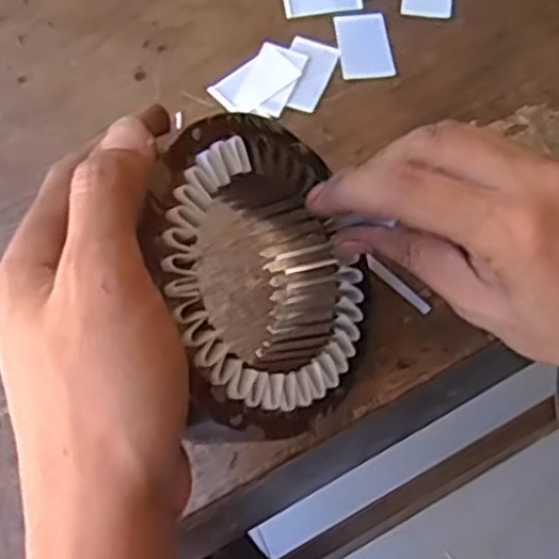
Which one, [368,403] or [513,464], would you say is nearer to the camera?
[368,403]

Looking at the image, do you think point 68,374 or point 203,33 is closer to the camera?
point 68,374

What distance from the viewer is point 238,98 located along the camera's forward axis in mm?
410

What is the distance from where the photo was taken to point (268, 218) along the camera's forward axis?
13.02 inches

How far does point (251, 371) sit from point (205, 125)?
0.295ft

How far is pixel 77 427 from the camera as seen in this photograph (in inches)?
8.67

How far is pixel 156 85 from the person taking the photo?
0.42 m

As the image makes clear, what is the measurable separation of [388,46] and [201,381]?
0.780 feet

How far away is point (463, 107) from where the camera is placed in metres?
0.39

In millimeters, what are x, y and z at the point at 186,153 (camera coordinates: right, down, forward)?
(-32, -45, 271)

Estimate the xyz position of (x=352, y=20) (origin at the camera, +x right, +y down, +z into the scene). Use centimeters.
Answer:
(4.1, -14.5, 42.1)

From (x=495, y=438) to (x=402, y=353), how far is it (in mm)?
481

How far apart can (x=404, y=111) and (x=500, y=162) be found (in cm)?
13.6

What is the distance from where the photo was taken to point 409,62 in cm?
40.6

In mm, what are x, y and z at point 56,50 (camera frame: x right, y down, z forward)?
(-126, -131, 446)

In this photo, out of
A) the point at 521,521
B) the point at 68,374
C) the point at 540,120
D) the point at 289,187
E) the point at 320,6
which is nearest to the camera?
the point at 68,374

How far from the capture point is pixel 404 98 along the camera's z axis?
1.308ft

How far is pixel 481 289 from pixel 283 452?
115 millimetres

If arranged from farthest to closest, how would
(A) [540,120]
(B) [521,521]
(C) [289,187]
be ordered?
1. (B) [521,521]
2. (A) [540,120]
3. (C) [289,187]

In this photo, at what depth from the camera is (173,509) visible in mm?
251

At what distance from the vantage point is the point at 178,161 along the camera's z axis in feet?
0.88

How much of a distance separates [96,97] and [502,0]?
23.3 centimetres
